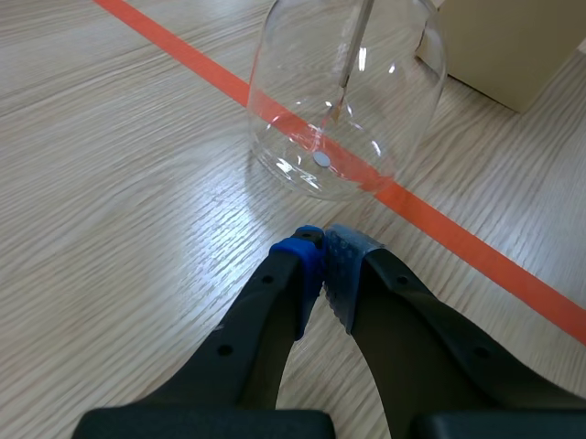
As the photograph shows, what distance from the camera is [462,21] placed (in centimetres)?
26.8

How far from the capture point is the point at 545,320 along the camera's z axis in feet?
0.576

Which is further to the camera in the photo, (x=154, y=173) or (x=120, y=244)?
(x=154, y=173)

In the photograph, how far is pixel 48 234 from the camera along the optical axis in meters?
0.165

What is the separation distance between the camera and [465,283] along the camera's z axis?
18.1 centimetres

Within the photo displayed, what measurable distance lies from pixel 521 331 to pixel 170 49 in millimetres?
287

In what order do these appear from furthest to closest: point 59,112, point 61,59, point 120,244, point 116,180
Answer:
point 61,59 → point 59,112 → point 116,180 → point 120,244

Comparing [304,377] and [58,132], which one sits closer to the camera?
[304,377]

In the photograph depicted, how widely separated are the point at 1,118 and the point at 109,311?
143mm

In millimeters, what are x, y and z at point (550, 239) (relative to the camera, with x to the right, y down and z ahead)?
(148, 7, 208)

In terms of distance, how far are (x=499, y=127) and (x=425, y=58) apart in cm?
14.8

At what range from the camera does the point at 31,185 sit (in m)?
0.180

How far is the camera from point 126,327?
146 mm

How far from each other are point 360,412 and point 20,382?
0.417ft

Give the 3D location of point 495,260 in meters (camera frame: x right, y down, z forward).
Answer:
(0.108, 0.018, 0.193)

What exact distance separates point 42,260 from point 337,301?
131 mm

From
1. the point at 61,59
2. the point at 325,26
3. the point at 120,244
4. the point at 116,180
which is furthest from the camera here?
the point at 61,59

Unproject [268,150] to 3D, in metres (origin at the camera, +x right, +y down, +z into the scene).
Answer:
(-0.014, -0.039, 0.183)

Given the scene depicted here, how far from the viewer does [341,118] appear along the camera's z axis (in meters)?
0.160

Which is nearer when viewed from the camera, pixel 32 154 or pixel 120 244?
pixel 120 244

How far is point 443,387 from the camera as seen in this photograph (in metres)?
0.069

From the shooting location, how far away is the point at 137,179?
190 mm

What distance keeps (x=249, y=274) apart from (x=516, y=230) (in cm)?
15.7
